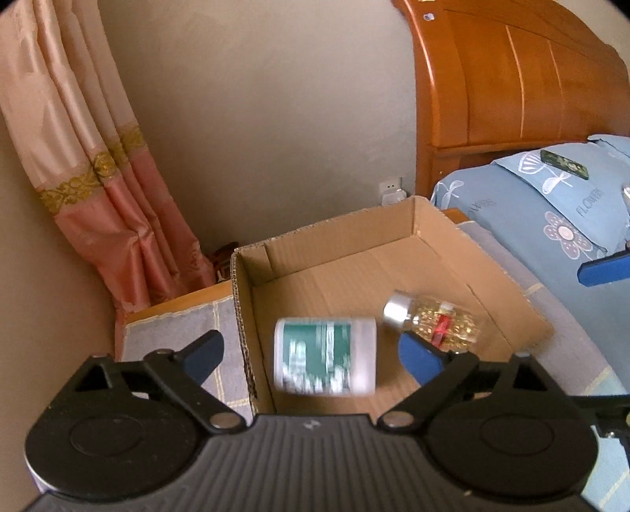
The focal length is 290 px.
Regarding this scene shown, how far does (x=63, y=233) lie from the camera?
1.366 feet

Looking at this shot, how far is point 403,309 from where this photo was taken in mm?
252

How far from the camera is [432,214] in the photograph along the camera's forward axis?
1.131 feet

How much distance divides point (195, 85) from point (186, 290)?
525 millimetres

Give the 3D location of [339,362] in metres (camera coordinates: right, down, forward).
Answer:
(0.022, 0.078, 0.224)

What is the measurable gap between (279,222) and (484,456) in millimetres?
924

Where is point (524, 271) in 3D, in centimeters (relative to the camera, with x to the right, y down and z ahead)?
(29.3, 1.0, 32.6)

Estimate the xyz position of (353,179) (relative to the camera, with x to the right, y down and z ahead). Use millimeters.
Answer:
(133, -270, 902)

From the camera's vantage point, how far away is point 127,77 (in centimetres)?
52.7

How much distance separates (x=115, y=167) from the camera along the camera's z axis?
15.81 inches

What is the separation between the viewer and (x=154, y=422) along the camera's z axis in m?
0.053

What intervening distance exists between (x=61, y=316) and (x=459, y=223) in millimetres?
718

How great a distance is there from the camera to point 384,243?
0.394 meters

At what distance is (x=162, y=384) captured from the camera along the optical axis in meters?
0.072

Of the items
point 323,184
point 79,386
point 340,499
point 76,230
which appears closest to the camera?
point 340,499

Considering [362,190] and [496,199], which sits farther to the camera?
[362,190]

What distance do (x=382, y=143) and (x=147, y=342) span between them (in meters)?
0.824

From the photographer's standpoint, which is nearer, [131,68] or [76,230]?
[76,230]

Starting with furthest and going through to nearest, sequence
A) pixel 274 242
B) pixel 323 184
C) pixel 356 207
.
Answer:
pixel 356 207 → pixel 323 184 → pixel 274 242

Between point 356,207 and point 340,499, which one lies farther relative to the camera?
point 356,207

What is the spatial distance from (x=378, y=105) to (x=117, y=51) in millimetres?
752

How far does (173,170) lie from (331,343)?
0.723 metres

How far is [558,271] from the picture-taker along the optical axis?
1.418 feet
